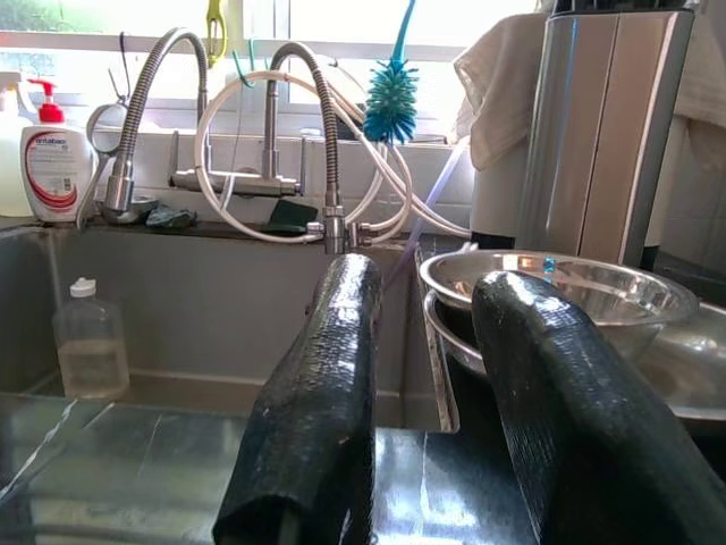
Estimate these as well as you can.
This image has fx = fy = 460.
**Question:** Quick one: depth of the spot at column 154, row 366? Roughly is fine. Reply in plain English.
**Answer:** Estimated at 69 cm.

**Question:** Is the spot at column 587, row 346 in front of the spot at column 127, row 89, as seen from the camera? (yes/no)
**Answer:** yes

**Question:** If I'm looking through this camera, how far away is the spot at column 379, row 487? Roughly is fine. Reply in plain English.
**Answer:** It's 17 cm away.

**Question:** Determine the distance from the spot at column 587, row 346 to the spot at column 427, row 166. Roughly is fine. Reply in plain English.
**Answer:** About 59 cm apart.

